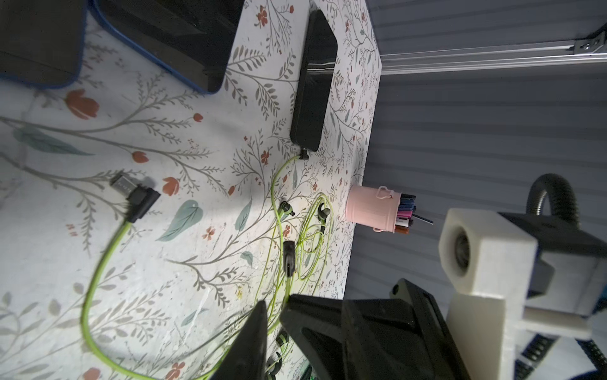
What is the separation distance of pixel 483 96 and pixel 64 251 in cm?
79.0

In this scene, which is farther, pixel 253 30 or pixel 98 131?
pixel 253 30

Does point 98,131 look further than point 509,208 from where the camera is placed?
No

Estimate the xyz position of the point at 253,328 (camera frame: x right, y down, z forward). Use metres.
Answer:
(-0.018, 0.047, 0.077)

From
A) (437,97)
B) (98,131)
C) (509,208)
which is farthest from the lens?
(437,97)

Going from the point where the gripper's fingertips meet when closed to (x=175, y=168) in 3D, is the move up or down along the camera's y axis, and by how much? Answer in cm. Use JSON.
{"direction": "up", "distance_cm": 6.3}

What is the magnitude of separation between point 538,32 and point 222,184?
2.342 feet

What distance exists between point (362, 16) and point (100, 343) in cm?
52.4

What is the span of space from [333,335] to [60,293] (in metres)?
0.138

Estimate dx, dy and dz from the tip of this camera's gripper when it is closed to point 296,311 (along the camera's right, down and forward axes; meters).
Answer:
(-0.004, 0.018, 0.033)

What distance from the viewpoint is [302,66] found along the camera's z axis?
0.804 ft

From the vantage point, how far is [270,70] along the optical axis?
0.203m

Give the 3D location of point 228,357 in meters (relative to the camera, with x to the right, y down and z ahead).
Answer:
(-0.023, 0.048, 0.065)

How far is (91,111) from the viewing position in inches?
3.91

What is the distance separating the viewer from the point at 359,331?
0.074 metres

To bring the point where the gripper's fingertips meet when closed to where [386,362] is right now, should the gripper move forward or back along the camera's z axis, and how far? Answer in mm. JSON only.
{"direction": "back", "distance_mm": 33}

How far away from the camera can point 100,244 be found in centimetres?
11.1

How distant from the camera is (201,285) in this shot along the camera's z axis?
17.4cm

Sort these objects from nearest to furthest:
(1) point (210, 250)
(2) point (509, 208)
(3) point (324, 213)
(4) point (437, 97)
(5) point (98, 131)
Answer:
1. (5) point (98, 131)
2. (1) point (210, 250)
3. (3) point (324, 213)
4. (2) point (509, 208)
5. (4) point (437, 97)

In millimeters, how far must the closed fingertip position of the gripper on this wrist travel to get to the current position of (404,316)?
73

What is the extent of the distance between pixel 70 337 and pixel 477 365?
0.658 feet

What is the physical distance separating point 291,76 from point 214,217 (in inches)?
6.38

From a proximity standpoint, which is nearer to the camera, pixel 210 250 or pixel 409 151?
pixel 210 250

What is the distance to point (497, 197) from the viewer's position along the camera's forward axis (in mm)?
546

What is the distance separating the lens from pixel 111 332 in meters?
0.122

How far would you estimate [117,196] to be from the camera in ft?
0.372

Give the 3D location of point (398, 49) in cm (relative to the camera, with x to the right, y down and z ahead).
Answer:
(27.2, -37.2, 60.4)
